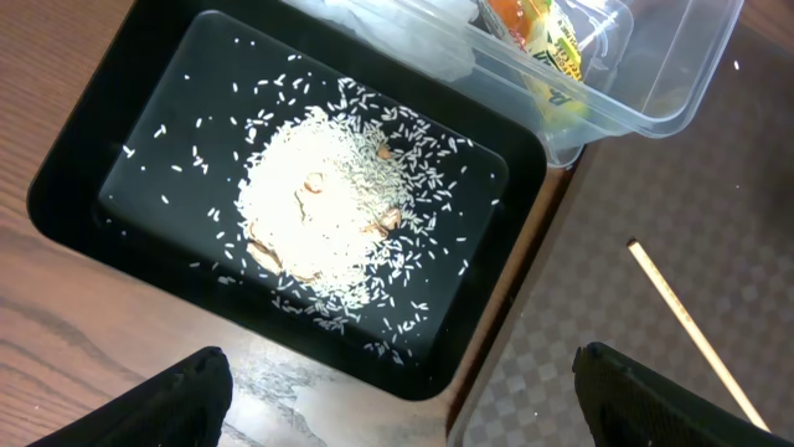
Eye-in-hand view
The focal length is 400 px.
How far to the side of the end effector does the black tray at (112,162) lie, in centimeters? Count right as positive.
-19.1
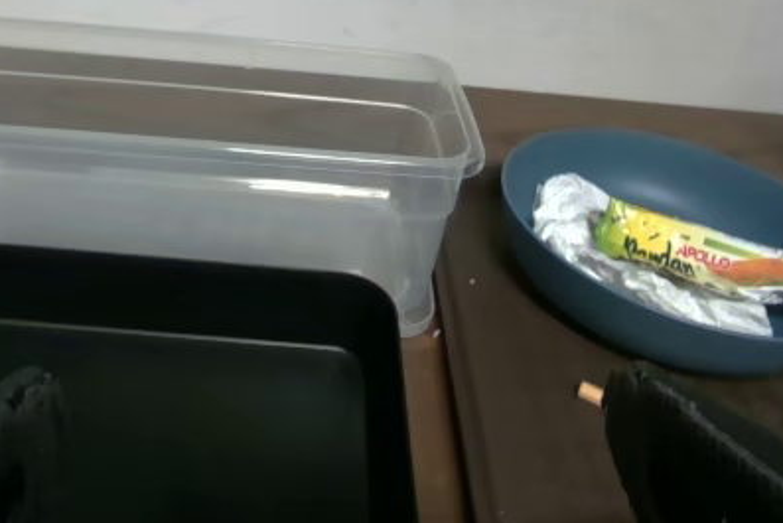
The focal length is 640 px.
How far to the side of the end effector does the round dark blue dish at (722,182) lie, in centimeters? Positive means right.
25.8
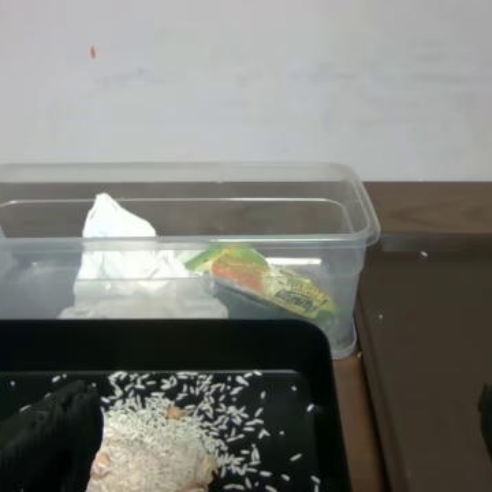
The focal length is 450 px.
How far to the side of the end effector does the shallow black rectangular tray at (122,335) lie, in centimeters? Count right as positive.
-11.5
